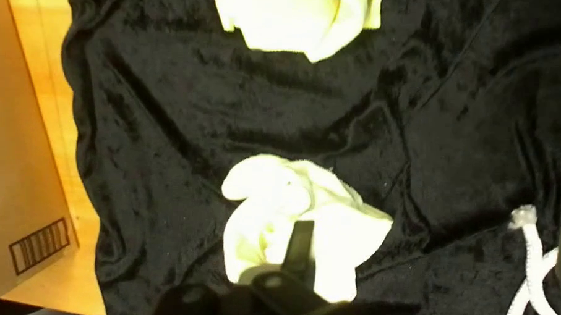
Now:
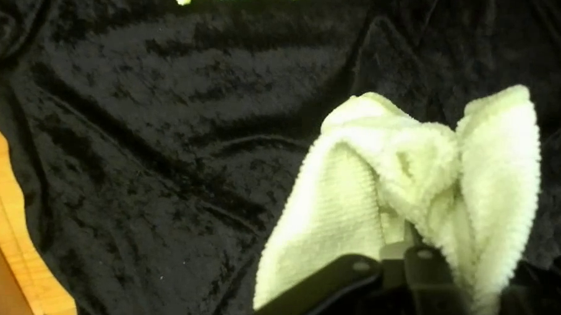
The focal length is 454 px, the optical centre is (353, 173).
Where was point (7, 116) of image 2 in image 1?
[76, 73]
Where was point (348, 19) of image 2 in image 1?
[355, 84]
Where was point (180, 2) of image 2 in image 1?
[225, 28]
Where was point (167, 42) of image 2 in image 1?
[209, 54]
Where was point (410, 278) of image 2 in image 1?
on the gripper
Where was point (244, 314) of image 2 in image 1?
[218, 269]
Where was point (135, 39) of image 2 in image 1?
[184, 44]
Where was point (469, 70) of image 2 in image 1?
[440, 156]
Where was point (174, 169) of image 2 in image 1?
[192, 152]
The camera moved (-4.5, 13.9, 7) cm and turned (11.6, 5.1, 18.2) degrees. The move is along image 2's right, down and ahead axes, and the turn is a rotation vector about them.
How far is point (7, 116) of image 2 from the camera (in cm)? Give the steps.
Same point in image 1: (76, 73)
Lens distortion: small
Without the rotation = (76, 73) rotated by (-11.6, -5.1, -18.2) degrees = (15, 264)
Disparity in y = 264 − 116 = 148 px
Pixels from centre = 264 − 173 = 91 px
Depth = (focal length × move down − pixels from centre × move ahead) ÷ disparity = (454 × 13.9 − 91 × 7) ÷ 148 = (6310.6 − 637) ÷ 148 = 5673.6 ÷ 148 = 38.3 cm
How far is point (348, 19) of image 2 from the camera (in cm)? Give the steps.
Same point in image 1: (355, 84)
Lens distortion: small
Without the rotation = (355, 84) rotated by (-11.6, -5.1, -18.2) degrees = (302, 185)
Disparity in y = 185 − 19 = 166 px
Pixels from centre = 185 − 173 = 12 px
Depth = (focal length × move down − pixels from centre × move ahead) ÷ disparity = (454 × 13.9 − 12 × 7) ÷ 166 = (6310.6 − 84) ÷ 166 = 6226.6 ÷ 166 = 37.5 cm
